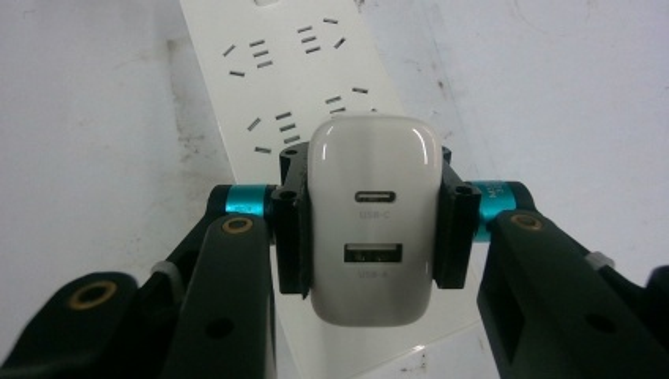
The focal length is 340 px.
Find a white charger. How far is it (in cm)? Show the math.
Position in the image: (374, 152)
Endpoints: (374, 114), (374, 326)
Size in pixels = 326 - 114 = 212 px
Physical size ~ 5.9 cm
Distance from the camera = focal length * physical size / size in pixels = 340 * 5.9 / 212 = 9.5 cm
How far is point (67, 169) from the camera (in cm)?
18.2
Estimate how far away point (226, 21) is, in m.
0.174
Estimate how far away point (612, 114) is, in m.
0.202
